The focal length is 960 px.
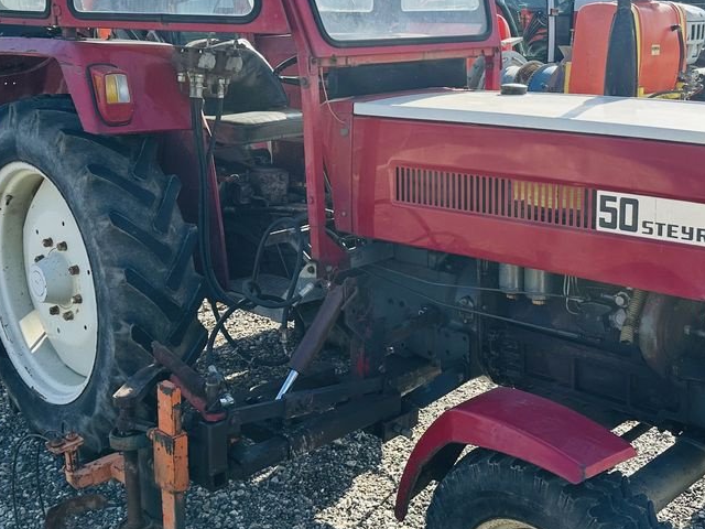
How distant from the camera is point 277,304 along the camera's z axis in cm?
334

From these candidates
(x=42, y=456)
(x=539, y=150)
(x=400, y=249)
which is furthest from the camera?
(x=42, y=456)

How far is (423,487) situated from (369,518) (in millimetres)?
623

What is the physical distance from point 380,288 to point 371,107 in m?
0.64

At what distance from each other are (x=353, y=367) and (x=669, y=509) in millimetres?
1296

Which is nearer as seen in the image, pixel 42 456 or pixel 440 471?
pixel 440 471

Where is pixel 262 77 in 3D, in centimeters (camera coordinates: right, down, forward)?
(-27, -56, 285)

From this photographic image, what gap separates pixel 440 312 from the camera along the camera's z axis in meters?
3.26

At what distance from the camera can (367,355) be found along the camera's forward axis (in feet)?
10.6

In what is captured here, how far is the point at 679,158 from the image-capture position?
2410mm

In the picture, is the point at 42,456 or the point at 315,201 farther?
the point at 42,456

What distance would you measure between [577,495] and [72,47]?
223 centimetres

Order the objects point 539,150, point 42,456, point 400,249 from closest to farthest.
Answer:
point 539,150 → point 400,249 → point 42,456

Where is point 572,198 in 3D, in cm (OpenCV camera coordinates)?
(61, -18, 263)

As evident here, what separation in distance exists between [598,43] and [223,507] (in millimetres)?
4982

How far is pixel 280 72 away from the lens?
323 centimetres

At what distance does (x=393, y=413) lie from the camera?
3248mm

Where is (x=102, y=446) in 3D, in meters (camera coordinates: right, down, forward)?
(-0.88, 0.64, 3.47)

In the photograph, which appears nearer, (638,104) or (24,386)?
(638,104)

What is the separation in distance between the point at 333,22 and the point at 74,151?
1.01 metres

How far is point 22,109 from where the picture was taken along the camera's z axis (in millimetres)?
3619

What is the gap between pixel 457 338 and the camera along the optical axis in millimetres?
3248

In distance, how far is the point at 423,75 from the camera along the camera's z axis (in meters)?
3.53
